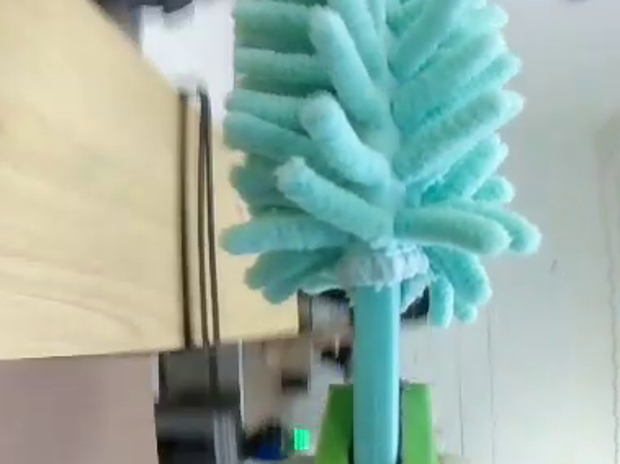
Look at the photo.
[request] Locate a teal duster with one point.
[reply] (373, 80)
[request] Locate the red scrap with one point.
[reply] Red scrap not visible.
[request] Tell me how far into the scene the point at (588, 399) sits, measured from the camera. [centimeters]
[reply] About 293.4cm.
[request] What is the true 3D distance from the point at (542, 209) to the point at (298, 278)? [centimeters]
[reply] About 326.3cm.
